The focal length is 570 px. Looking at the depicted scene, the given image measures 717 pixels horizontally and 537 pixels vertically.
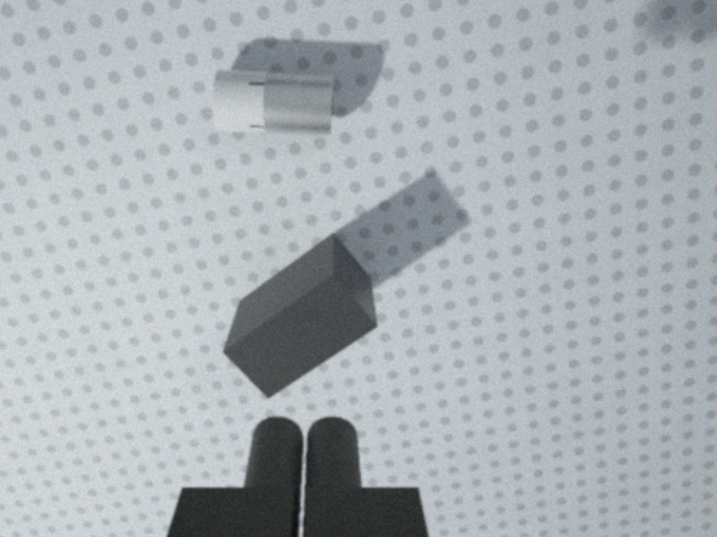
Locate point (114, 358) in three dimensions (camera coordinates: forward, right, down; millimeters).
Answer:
(311, -135, 50)

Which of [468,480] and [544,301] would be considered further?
[468,480]

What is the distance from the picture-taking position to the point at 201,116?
0.852ft

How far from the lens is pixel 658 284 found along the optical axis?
0.305 metres

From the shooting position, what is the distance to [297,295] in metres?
0.247

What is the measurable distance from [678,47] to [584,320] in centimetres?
13.7

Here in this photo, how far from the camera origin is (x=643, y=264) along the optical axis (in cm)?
30.0

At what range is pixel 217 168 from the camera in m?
0.270

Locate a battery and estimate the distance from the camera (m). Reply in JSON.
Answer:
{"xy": [273, 102], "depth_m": 0.234}

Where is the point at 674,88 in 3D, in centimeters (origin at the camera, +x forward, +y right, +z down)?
(26.5, 14.1, -8.1)

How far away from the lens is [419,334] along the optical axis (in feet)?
1.022

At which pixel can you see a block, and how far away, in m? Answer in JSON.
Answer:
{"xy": [301, 317], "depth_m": 0.247}

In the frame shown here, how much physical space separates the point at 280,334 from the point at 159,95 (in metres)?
0.122

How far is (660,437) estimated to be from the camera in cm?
34.5

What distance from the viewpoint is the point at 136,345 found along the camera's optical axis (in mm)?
308

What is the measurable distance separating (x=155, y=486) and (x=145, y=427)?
1.74 inches

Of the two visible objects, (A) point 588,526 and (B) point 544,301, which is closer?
(B) point 544,301

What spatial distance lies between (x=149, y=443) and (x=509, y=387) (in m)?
0.210
